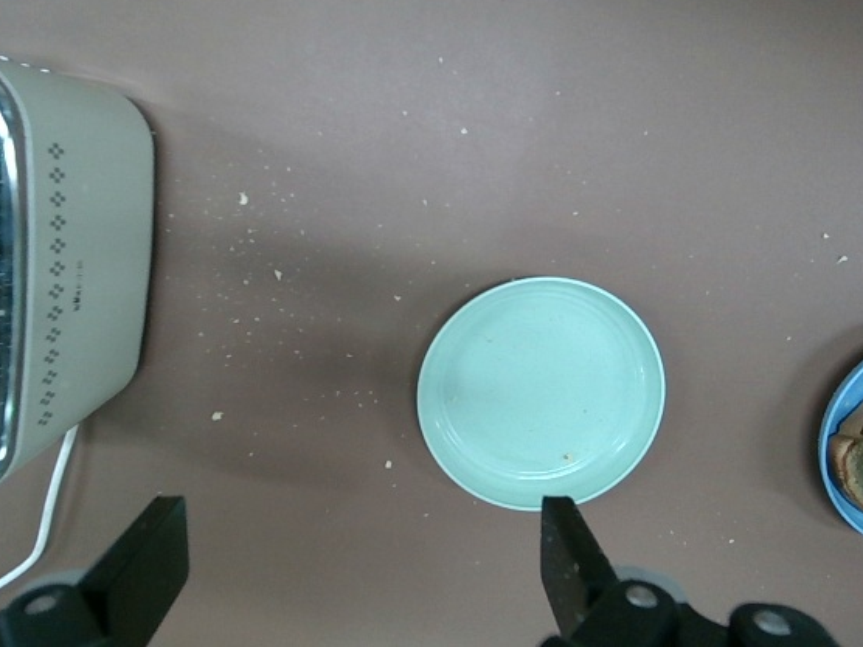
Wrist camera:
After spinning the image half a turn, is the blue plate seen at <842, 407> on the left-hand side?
yes
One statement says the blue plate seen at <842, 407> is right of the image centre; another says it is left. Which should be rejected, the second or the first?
the second
